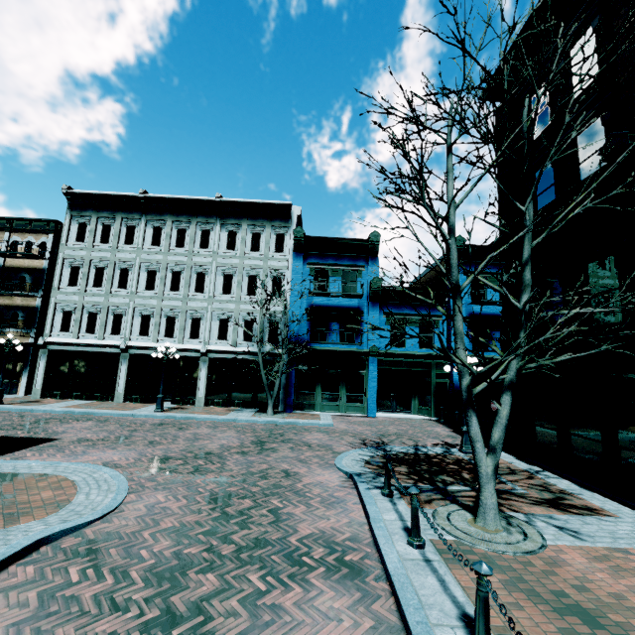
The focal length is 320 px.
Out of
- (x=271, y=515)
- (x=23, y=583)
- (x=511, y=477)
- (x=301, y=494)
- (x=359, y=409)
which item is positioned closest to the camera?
(x=23, y=583)

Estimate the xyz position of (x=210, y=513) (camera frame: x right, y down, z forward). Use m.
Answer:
(-2.09, 3.84, 6.22)

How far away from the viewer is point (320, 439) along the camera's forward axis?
1305cm

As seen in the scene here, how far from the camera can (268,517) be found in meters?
6.18

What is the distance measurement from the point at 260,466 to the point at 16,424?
37.2 feet

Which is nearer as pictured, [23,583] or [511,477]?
[23,583]

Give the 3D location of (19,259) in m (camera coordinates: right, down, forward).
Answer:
(-20.48, -3.99, 21.81)

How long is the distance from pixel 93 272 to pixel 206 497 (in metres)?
19.7

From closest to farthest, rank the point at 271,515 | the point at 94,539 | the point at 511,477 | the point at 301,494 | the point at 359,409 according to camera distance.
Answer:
the point at 94,539
the point at 271,515
the point at 301,494
the point at 511,477
the point at 359,409

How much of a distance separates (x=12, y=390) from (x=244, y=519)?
23574mm

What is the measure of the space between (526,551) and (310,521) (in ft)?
12.0

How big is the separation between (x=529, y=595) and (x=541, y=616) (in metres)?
0.39

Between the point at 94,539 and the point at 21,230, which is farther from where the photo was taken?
the point at 21,230

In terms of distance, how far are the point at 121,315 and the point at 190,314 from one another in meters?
4.47

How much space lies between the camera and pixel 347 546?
5.32 meters

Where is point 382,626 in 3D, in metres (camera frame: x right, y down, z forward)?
(0.76, 3.60, 3.70)

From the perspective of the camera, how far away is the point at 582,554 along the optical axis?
206 inches

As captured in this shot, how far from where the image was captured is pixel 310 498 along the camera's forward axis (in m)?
7.15

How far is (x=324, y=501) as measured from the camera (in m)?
7.04

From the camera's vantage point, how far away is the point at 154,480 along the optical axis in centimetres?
774

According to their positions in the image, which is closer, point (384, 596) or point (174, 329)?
point (384, 596)

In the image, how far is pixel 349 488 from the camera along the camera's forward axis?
7.86 m

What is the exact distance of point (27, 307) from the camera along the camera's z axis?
70.0 ft
